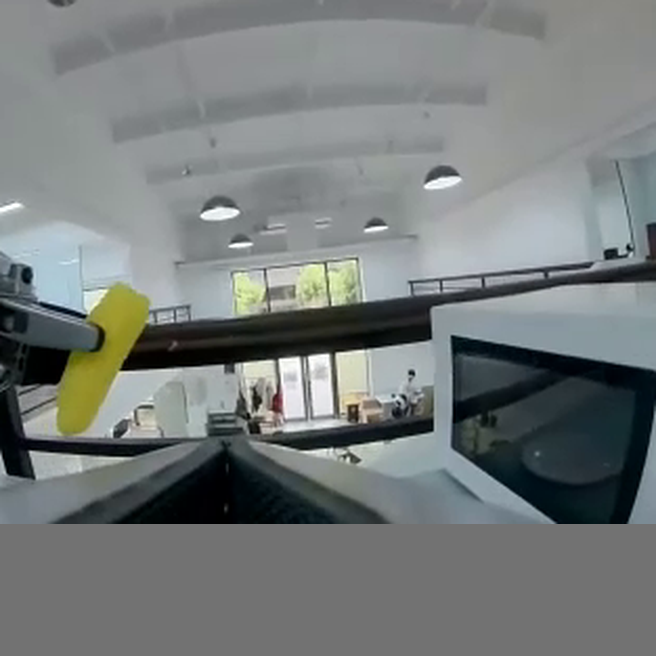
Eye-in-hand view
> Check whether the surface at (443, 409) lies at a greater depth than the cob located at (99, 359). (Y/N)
Y
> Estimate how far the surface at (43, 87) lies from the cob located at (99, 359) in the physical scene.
4.10 m
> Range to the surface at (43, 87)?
2.33 m
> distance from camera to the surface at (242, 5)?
2.52 m
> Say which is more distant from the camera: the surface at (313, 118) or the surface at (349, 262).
the surface at (349, 262)
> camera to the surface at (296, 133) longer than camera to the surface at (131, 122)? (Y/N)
Y
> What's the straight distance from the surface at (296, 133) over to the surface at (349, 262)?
3.02 m
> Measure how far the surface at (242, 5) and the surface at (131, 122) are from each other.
2.31 m
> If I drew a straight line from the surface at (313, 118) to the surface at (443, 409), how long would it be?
4.76 m
